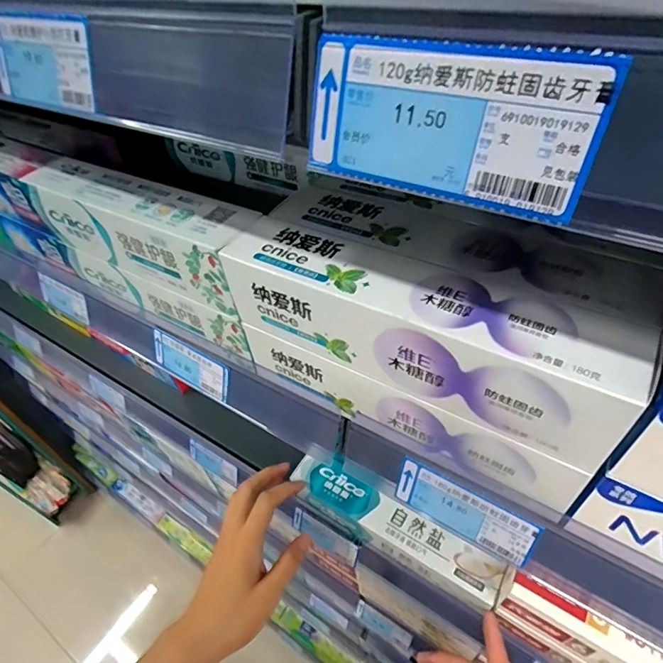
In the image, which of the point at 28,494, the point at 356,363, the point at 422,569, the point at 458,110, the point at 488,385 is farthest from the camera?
the point at 28,494

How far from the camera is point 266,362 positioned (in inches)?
11.82

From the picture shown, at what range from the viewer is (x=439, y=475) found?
26.6cm

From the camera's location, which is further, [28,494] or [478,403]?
[28,494]

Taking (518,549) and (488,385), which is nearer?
(488,385)

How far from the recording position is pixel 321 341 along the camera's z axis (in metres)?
0.24

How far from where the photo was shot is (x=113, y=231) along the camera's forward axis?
0.30 m

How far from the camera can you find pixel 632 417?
162 mm

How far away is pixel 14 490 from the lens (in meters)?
1.72

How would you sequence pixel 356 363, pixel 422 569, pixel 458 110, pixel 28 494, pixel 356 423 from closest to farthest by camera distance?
1. pixel 458 110
2. pixel 356 363
3. pixel 356 423
4. pixel 422 569
5. pixel 28 494

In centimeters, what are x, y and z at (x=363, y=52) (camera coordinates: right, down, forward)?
(0.9, -8.1, 12.6)

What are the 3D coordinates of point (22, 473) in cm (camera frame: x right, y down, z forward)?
(-126.9, 58.1, 178.5)

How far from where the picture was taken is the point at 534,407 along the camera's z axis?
18.5 cm

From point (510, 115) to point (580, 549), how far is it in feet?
0.75

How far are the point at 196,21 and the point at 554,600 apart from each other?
394 mm

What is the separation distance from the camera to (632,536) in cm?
20.6

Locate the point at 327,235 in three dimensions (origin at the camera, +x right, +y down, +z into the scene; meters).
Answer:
(-0.002, -0.054, 0.246)

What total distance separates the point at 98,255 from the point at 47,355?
561 millimetres

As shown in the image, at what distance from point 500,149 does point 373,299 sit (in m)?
0.10

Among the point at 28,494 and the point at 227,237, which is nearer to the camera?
the point at 227,237

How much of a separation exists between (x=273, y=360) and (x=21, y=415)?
1740mm

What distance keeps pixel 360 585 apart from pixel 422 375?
1.647 ft

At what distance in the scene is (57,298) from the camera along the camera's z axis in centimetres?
46.8
